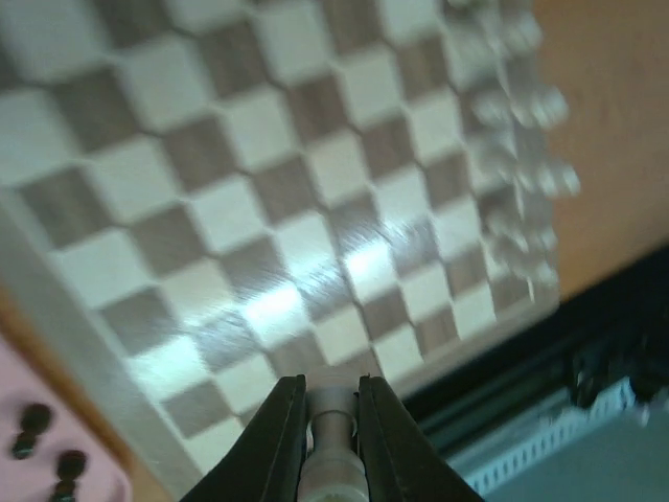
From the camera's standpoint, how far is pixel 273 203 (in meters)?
0.200

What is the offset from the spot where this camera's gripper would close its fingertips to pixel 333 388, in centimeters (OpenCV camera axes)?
(0.0, -0.4, -0.3)

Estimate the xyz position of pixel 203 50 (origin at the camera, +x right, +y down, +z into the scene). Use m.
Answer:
(-0.053, -0.084, 0.169)

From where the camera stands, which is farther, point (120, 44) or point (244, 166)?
point (244, 166)

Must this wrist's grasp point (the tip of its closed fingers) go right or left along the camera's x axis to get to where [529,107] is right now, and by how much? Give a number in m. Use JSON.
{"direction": "right", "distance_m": 0.090}

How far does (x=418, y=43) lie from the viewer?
199 millimetres

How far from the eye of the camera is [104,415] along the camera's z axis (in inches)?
8.23

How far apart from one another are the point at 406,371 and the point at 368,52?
0.621 ft

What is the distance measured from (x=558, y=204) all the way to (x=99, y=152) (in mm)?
294

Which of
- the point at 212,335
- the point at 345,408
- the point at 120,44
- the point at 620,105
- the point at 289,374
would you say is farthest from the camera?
the point at 620,105

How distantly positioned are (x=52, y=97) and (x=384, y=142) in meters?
0.145

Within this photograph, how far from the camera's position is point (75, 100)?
0.524 feet

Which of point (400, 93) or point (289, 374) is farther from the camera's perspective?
point (289, 374)

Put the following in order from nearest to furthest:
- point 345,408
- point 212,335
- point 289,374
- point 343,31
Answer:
point 345,408 → point 343,31 → point 212,335 → point 289,374

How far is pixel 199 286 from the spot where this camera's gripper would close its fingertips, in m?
0.126

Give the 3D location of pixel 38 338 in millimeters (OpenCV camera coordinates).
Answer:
(-143, 42, 198)

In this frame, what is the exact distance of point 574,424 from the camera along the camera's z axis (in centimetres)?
39.6

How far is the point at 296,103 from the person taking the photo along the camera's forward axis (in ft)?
0.616

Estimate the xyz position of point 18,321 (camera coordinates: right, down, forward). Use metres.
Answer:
(-0.149, 0.033, 0.193)

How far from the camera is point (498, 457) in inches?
14.63

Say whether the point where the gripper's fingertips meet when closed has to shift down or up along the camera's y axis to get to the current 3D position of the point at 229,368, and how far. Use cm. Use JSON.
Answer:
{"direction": "down", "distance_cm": 2.8}

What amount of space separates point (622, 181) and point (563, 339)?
13.7cm

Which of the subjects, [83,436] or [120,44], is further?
[83,436]

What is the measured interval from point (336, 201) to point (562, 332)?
25.7cm

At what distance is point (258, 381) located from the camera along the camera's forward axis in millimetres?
230

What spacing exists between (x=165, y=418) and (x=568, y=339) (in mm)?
323

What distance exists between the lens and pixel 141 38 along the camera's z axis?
0.526 feet
